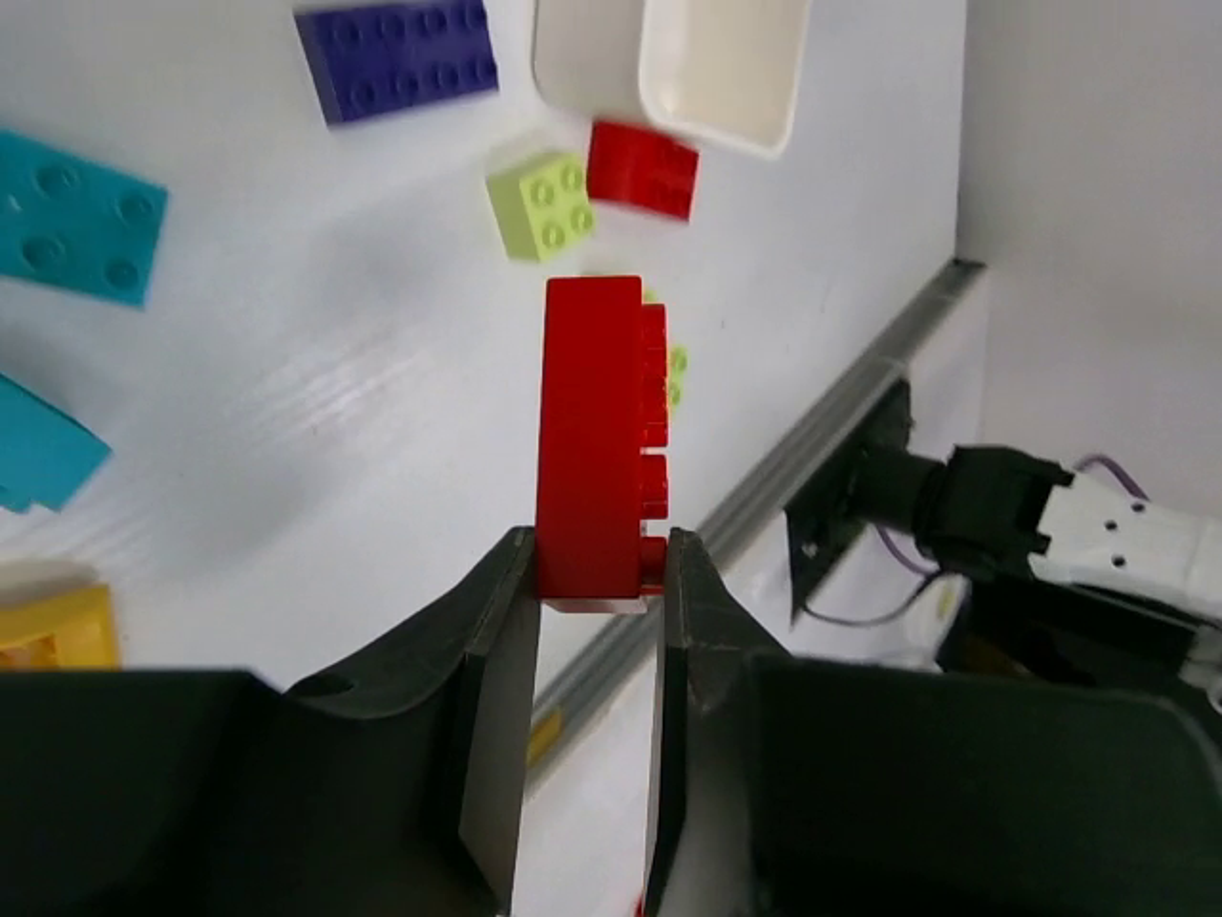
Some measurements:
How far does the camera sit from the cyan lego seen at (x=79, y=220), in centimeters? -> 17.1 cm
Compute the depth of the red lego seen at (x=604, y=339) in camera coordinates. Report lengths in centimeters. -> 14.6 cm
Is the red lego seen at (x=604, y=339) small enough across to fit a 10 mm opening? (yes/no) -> no
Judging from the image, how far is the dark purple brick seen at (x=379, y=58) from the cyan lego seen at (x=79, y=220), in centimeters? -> 10.0 cm
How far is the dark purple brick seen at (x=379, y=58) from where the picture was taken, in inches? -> 8.8 in
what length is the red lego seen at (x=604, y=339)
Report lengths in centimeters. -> 6.2 cm
